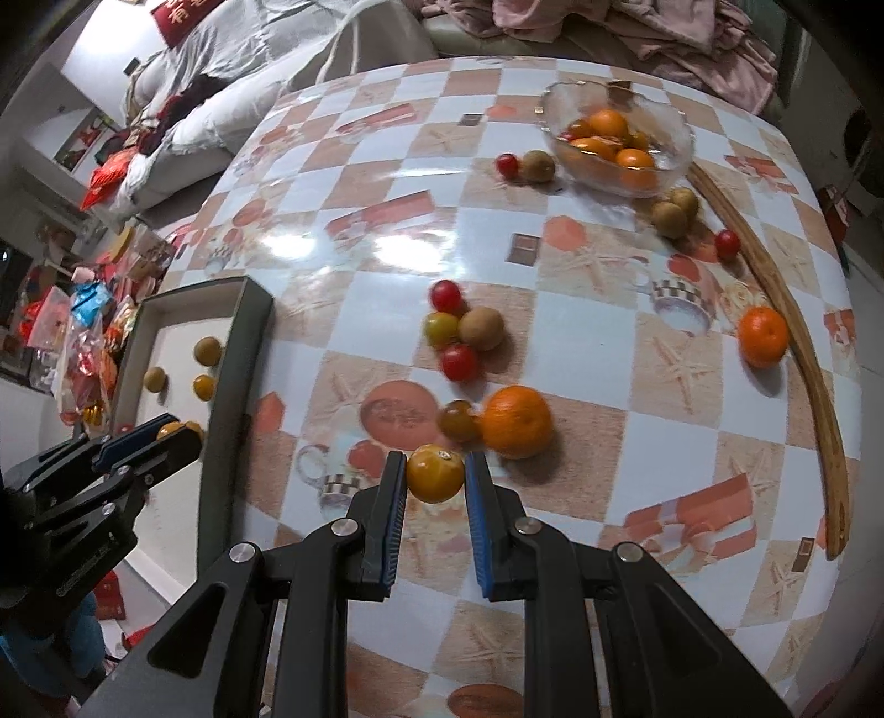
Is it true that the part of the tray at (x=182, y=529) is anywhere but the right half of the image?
yes
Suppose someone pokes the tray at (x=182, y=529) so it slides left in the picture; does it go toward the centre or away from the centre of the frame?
away from the centre
